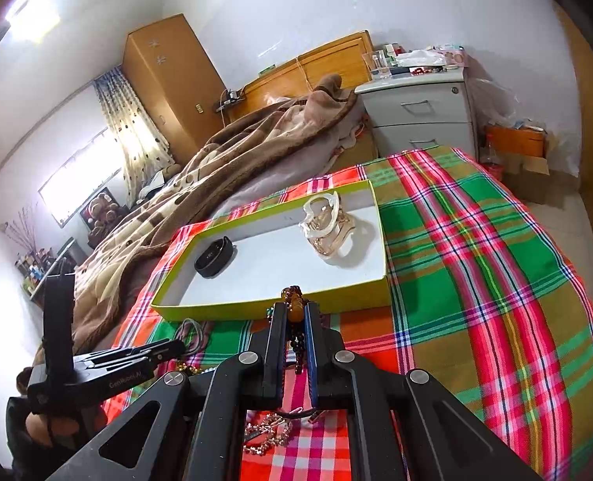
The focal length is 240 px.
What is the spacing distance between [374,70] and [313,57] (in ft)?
1.97

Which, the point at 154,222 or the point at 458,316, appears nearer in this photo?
the point at 458,316

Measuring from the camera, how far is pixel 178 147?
6.763 feet

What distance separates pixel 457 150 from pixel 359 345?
32.6 cm

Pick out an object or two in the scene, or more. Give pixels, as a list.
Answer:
- brown bead string [294,304]

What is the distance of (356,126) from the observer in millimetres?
844

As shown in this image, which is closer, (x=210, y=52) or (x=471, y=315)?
(x=471, y=315)

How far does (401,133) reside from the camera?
2.443ft

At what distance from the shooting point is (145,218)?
99.2 cm

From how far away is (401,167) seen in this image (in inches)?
12.45

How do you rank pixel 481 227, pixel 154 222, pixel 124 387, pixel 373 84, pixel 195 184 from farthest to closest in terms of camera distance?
pixel 195 184
pixel 154 222
pixel 373 84
pixel 481 227
pixel 124 387

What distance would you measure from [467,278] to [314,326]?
5.37 inches

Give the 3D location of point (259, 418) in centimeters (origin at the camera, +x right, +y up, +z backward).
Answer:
(-2.6, -12.9, -13.8)

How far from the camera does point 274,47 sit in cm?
126.7

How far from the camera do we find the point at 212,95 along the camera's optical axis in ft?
5.84

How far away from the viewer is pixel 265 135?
1.07m

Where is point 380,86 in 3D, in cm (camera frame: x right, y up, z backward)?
(28.2, 52.2, -65.7)

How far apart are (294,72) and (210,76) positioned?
3.307 ft
